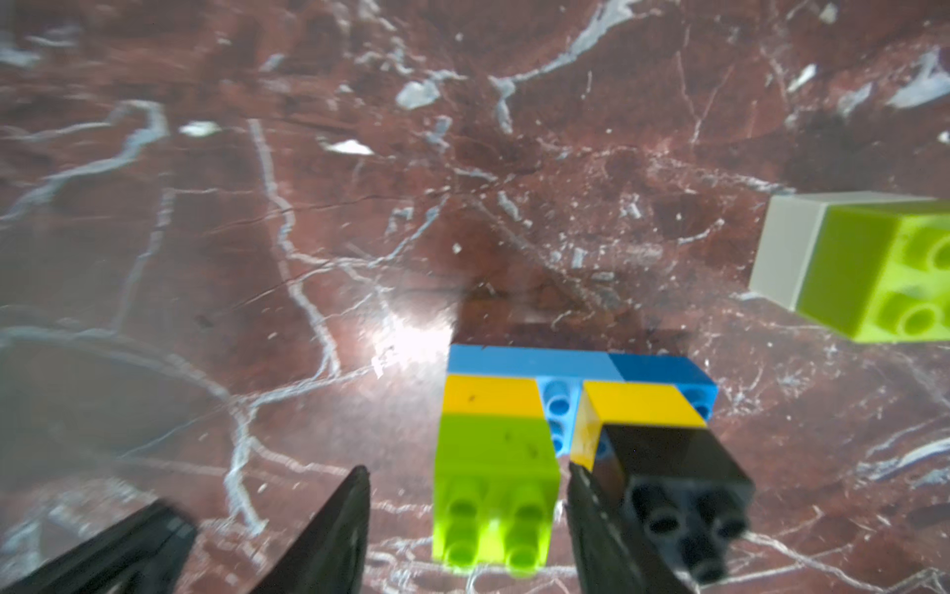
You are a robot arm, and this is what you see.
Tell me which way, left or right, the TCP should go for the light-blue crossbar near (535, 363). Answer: right
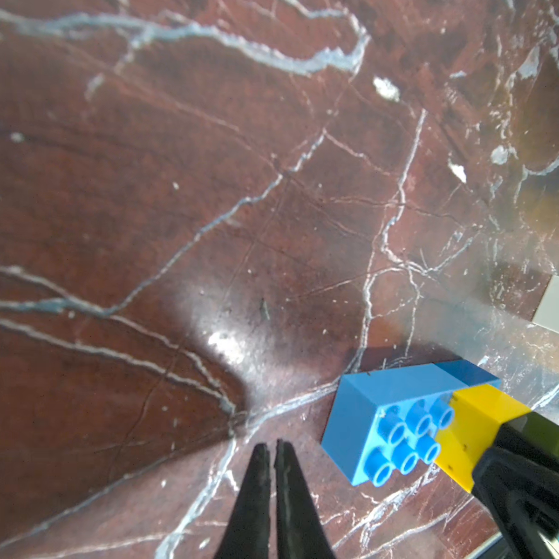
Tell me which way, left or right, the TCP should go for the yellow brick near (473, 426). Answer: right
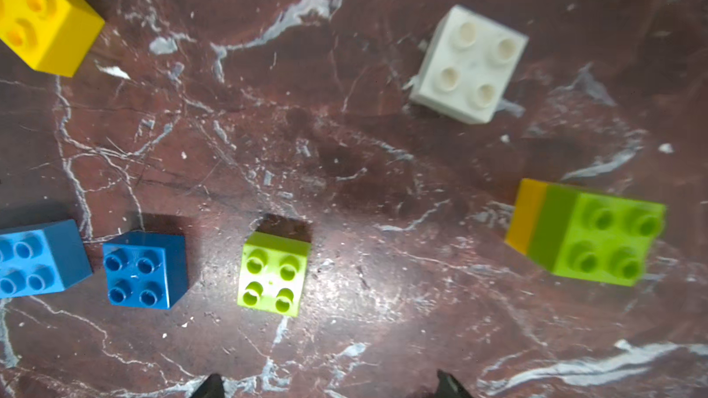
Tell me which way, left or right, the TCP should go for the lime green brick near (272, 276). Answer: left
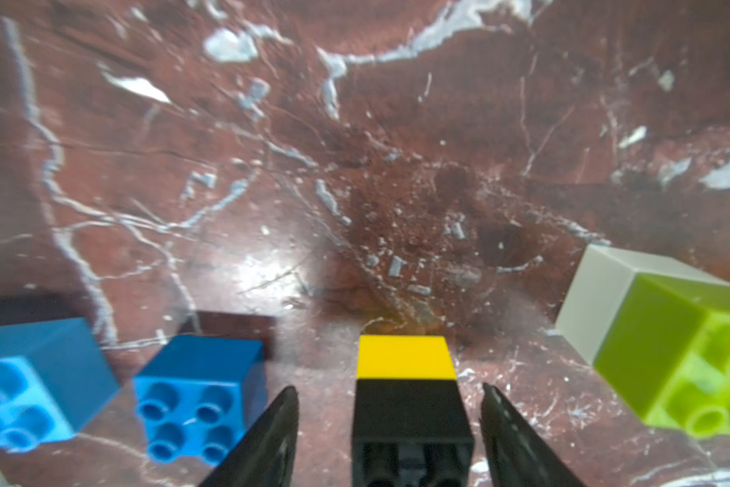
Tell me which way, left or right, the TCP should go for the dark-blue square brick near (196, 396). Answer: left
